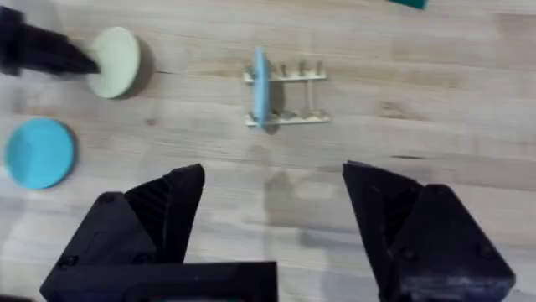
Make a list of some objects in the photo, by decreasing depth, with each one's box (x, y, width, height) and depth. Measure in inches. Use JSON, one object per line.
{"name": "light blue plate", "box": [4, 118, 71, 71], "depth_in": 19.5}
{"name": "light blue plate", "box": [253, 47, 17, 81], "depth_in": 14.6}

